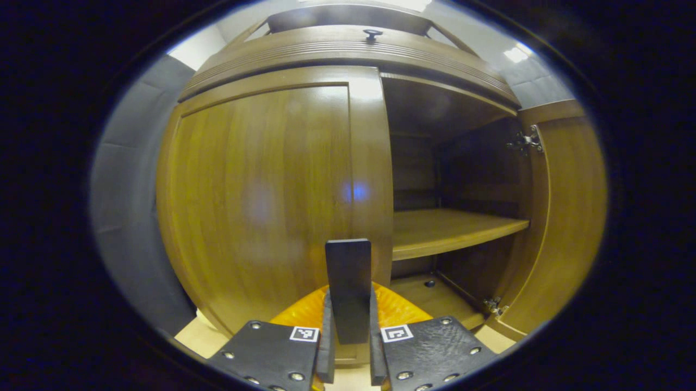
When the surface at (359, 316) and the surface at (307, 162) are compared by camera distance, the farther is the surface at (307, 162).
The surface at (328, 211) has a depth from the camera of 5.7 inches.
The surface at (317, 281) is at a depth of 5.6 inches.
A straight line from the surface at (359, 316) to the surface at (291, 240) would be 3.6 inches long.
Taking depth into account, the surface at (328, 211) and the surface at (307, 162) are 2.0 inches apart.
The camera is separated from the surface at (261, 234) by 5.5 inches.
